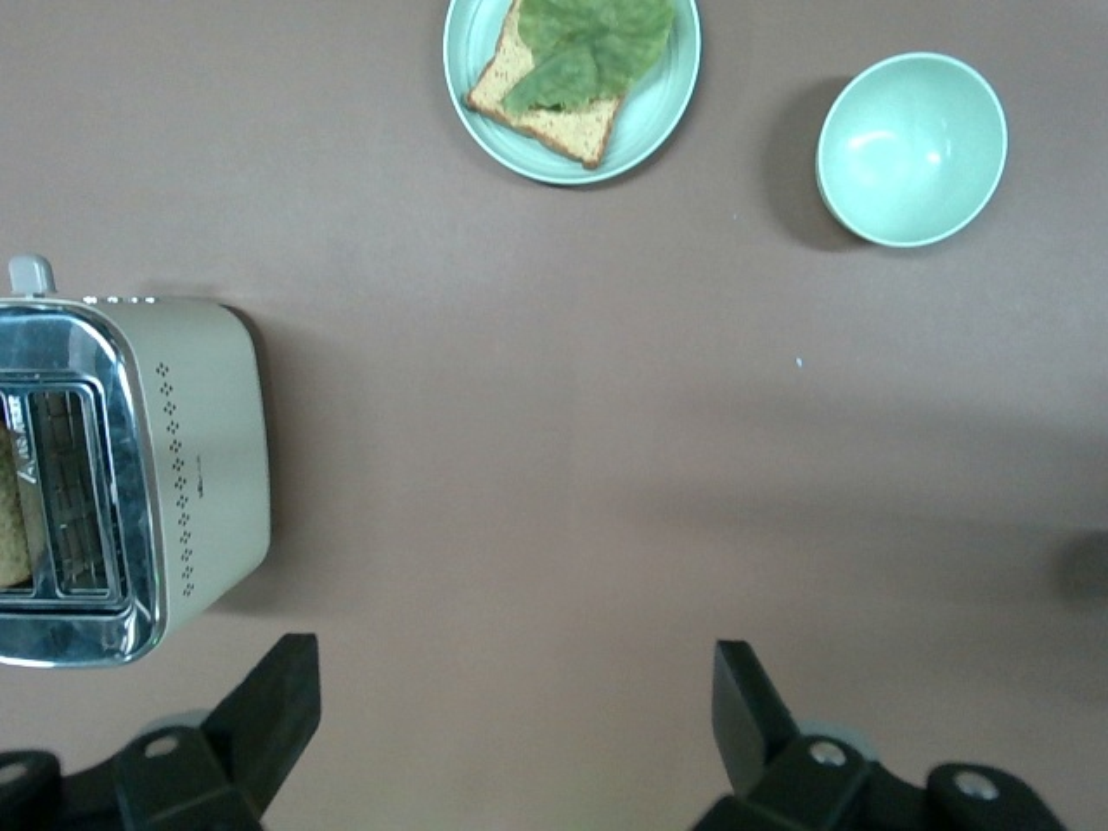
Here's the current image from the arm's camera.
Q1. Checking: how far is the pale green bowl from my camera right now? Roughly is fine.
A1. 21 inches.

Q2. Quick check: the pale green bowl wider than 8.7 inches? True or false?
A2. False.

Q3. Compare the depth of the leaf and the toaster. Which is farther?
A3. The leaf.

